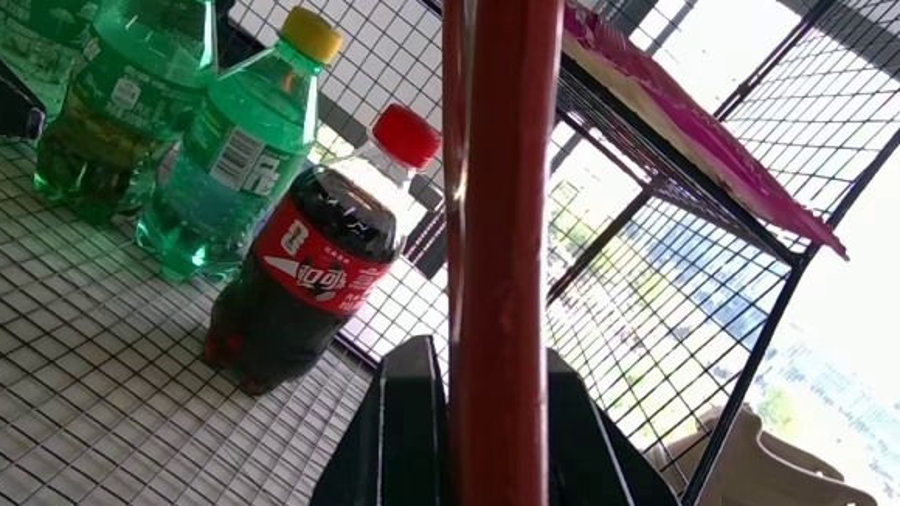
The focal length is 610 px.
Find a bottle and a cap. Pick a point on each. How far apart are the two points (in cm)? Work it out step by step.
Bottle: at (245, 146), depth ~ 29.8 cm
Cap: at (401, 134), depth ~ 26.4 cm
Offset across the image ~ 7.6 cm
Depth offset = 29.8 - 26.4 = 3.4 cm
Distance = sqrt(offset across the image**2 + depth offset**2) = sqrt(7.6**2 + 3.4**2) = 8.3 cm
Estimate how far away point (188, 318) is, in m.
0.324
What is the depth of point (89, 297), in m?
0.286
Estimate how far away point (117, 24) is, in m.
0.279
